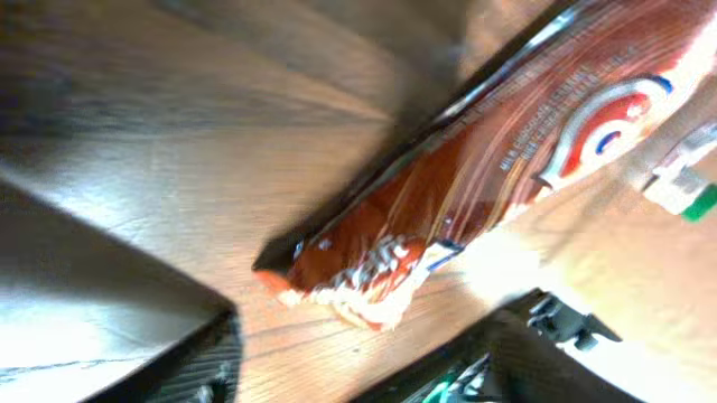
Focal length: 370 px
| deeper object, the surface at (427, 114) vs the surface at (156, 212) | The surface at (427, 114). |
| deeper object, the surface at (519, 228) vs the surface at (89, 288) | The surface at (519, 228). |
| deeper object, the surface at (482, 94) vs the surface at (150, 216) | The surface at (482, 94). |
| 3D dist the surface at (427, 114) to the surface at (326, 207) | 34 mm. |
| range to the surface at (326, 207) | 90 mm. |
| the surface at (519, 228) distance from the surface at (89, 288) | 227 mm. |
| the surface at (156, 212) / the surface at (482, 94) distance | 77 mm. |
